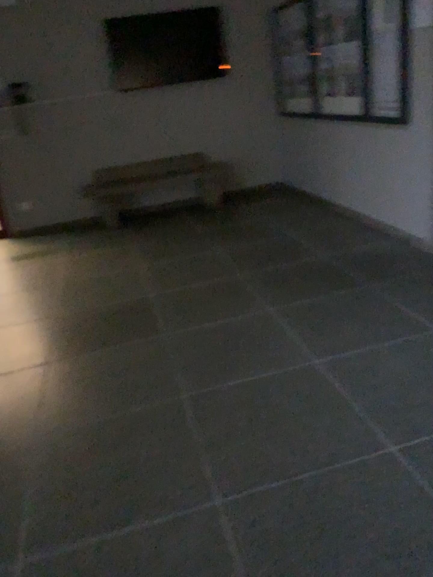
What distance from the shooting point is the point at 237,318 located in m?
3.01

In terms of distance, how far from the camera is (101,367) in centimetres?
269

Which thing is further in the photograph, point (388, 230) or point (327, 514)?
point (388, 230)

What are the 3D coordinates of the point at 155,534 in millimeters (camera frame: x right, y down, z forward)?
(-201, 847, 1626)

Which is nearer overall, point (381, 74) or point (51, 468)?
point (51, 468)

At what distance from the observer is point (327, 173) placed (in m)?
4.84

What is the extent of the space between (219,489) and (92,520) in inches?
18.1

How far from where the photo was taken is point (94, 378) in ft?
8.52

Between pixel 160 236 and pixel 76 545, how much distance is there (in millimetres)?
3572

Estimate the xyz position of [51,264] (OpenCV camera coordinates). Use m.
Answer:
(-1.54, -0.17, 4.57)

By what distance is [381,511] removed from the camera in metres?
1.59

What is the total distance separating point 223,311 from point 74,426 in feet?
4.01

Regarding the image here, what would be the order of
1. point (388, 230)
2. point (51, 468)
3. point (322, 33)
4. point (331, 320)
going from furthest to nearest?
point (322, 33) > point (388, 230) > point (331, 320) > point (51, 468)

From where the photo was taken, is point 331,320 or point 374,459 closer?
point 374,459

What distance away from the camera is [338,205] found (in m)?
4.79

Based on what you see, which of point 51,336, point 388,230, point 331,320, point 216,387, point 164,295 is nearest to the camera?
point 216,387

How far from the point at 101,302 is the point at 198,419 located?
1645 millimetres

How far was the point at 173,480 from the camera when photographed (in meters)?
1.84

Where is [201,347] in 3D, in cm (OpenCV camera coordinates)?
(-8, 37, 274)

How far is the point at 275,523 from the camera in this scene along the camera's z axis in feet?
5.26

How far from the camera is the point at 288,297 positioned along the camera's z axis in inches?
125

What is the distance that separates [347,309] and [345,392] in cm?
84

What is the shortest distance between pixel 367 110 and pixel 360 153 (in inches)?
14.9
